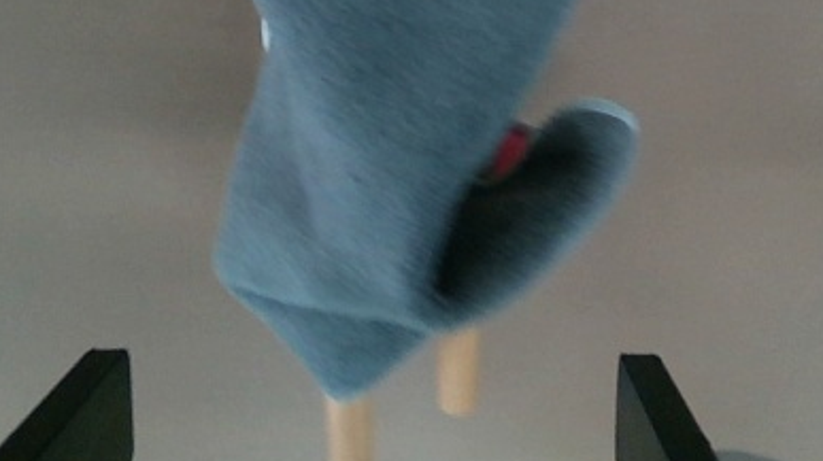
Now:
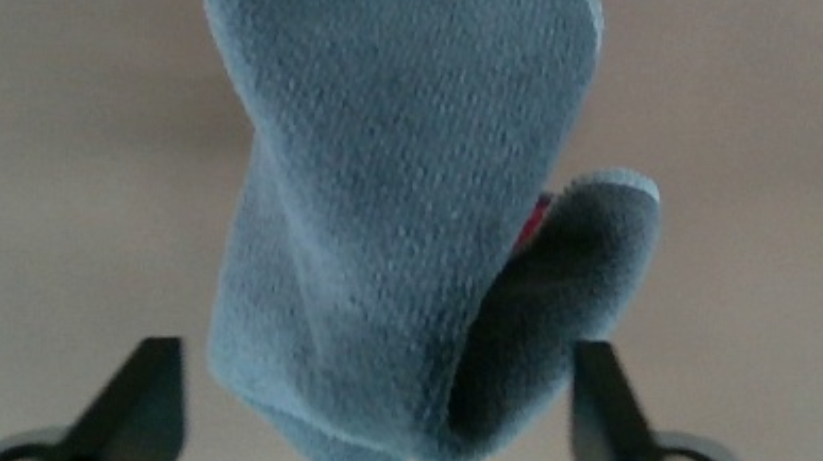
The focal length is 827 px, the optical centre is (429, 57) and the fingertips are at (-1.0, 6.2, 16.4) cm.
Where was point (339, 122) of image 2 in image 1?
[345, 22]
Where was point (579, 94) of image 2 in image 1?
[560, 12]
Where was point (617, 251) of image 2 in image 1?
[594, 167]
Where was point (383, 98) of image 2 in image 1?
[386, 3]
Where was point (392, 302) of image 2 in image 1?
[389, 177]
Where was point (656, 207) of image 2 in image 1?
[634, 137]
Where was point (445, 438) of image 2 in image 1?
[431, 296]
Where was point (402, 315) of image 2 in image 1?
[398, 188]
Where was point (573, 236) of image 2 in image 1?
[552, 154]
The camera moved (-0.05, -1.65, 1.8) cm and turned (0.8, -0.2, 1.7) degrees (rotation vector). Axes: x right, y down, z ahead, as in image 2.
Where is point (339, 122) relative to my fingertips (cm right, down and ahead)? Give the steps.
In image 1: (345, 22)
Lens distortion: small
Corrected for the turn = (345, 22) rotated by (-0.8, 0.2, -1.7) degrees = (347, 36)
Disparity in y = 36 − 122 = -86 px
Pixels from centre = 36 − 57 = -21 px
Depth = (focal length × move down − pixels from centre × move ahead) / disparity = (827 × (-1.65) − (-21) × 1.8) / (-86) = (-1364.55 − (-37.8)) / (-86) = -1326.75 / (-86) = 15.4 cm
Right of the camera = (x − centre x) × depth / focal length = (339 − 429) × 15.4 / 827 = -1.7 cm
Down from the camera = (y − centre y) × depth / focal length = (122 − 57) × 15.4 / 827 = 1.2 cm
Offset = (right, down, depth) − fingertips = (-1.7, 1.2, 15.4) − (-1.0, 6.2, 16.4) = (-0.7, -5.0, -1.0) cm
Between the fingers? no
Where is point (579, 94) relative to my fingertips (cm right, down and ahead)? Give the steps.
In image 1: (560, 12)
Lens distortion: small
Corrected for the turn = (560, 12) rotated by (-0.8, 0.2, -1.7) degrees = (562, 20)
Disparity in y = 20 − 94 = -74 px
Pixels from centre = 20 − 57 = -37 px
Depth = (focal length × move down − pixels from centre × move ahead) / disparity = (827 × (-1.65) − (-37) × 1.8) / (-74) = (-1364.55 − (-66.6)) / (-74) = -1297.95 / (-74) = 17.5 cm
Right of the camera = (x − centre x) × depth / focal length = (579 − 429) × 17.5 / 827 = 3.2 cm
Down from the camera = (y − centre y) × depth / focal length = (94 − 57) × 17.5 / 827 = 0.8 cm
Offset = (right, down, depth) − fingertips = (3.2, 0.8, 17.5) − (-1.0, 6.2, 16.4) = (4.2, -5.4, 1.1) cm
Between the fingers? no
